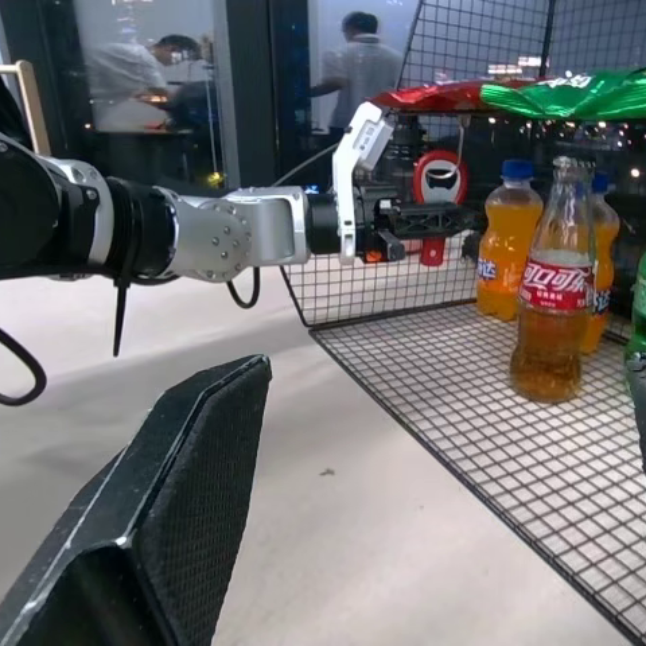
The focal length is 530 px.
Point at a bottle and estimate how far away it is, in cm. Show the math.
Position in the image: (514, 205)
Opposite edges: (486, 314), (526, 160)
Apparent size = sqrt((526 - 486)^2 + (314 - 160)^2) = 159 px
Physical size ≈ 15.4 cm
Depth = focal length * physical size / apparent size = 530 * 15.4 / 159 = 51.3 cm
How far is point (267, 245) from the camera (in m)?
0.39
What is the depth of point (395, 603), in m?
0.23
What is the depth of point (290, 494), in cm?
29.5
